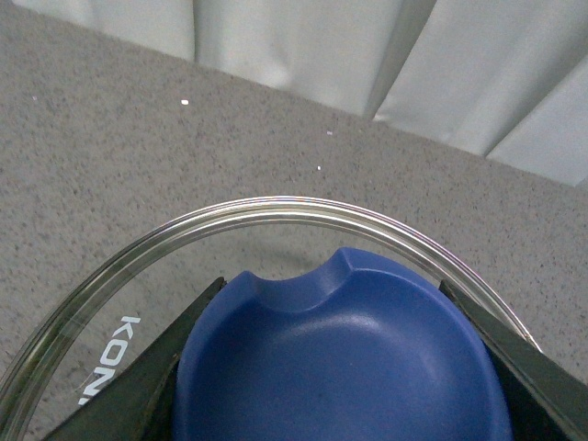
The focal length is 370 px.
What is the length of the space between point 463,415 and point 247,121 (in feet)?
0.992

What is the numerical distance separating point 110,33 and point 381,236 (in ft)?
1.229

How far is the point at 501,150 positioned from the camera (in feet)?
1.193

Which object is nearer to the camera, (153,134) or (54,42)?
(153,134)

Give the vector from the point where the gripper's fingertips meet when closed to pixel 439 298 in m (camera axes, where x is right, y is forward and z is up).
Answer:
(0.021, -0.024, 0.003)

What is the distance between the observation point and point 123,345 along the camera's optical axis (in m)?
0.102

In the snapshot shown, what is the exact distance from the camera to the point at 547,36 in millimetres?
291

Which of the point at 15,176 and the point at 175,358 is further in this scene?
the point at 15,176

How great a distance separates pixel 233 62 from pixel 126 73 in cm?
10.3

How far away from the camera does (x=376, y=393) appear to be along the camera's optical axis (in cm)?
7.4

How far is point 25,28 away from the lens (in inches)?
13.78

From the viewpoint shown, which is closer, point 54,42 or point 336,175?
point 336,175

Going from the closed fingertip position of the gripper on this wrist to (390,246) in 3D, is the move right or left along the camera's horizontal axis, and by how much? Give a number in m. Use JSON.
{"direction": "right", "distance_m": 0.028}

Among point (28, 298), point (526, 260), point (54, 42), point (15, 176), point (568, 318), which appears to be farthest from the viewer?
point (54, 42)

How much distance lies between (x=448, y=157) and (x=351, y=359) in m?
0.332

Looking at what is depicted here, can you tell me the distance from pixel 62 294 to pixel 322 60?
28.2cm

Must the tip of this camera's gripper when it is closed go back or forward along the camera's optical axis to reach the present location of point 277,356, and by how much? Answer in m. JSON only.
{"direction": "back", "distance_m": 0.027}

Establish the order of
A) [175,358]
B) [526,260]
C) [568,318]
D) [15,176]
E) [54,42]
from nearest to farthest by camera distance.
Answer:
[175,358] → [15,176] → [568,318] → [526,260] → [54,42]

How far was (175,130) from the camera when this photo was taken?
1.010 ft

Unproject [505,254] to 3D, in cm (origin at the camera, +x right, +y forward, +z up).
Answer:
(17.5, 30.0, -2.3)

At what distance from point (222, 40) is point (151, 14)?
2.75 inches

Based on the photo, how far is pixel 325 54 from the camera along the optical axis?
1.093 ft

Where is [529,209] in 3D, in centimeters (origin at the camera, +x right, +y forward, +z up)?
(22.1, 34.0, 1.6)

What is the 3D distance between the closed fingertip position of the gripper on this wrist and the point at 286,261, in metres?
0.155

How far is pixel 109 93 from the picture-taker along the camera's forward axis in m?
0.319

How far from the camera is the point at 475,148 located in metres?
0.373

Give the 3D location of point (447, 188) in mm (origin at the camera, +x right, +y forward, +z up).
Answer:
(141, 333, 34)
